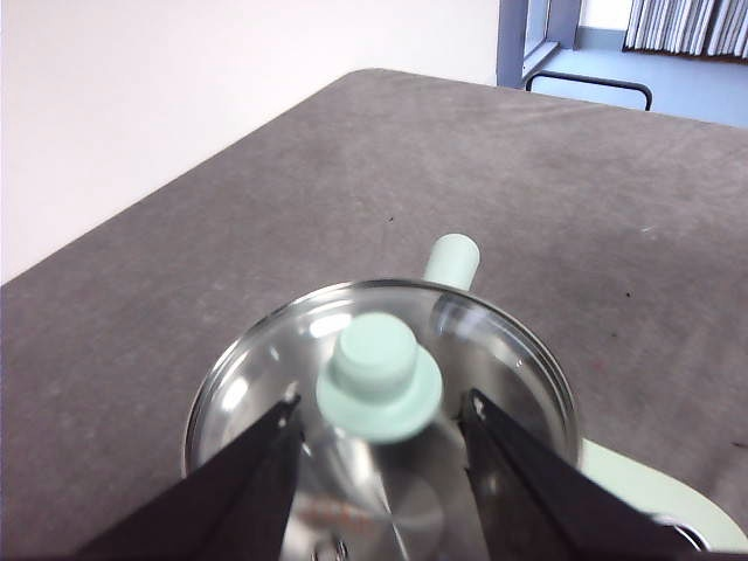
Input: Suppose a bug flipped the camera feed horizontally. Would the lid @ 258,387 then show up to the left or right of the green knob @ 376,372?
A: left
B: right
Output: B
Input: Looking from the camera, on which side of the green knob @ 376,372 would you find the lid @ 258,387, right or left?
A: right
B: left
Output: B
